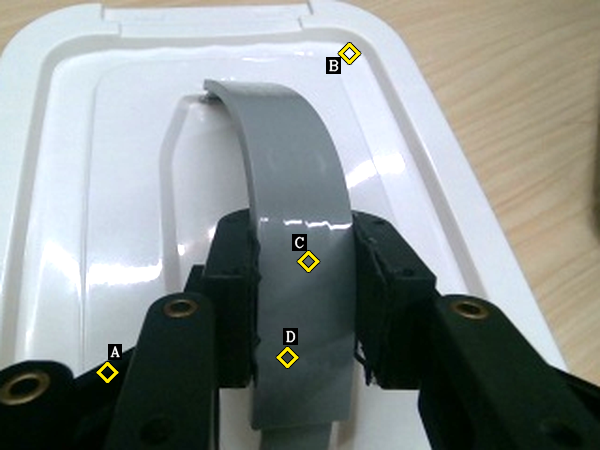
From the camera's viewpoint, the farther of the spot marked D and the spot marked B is the spot marked B.
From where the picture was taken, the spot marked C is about 9 cm away.
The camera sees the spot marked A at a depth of 6 cm.
